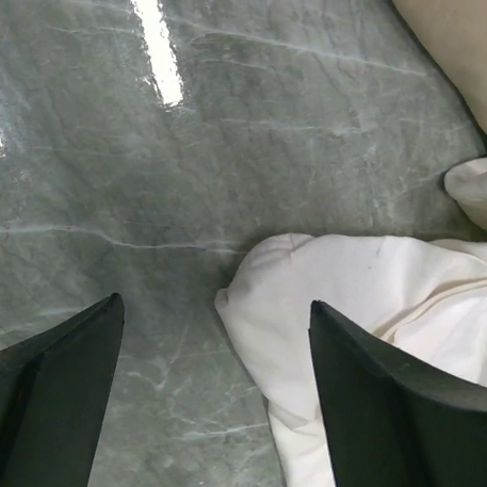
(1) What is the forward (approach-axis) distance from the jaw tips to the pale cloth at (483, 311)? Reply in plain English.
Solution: It's 3.5 inches.
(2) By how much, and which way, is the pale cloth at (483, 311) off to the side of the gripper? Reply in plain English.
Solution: 7.7 inches right.
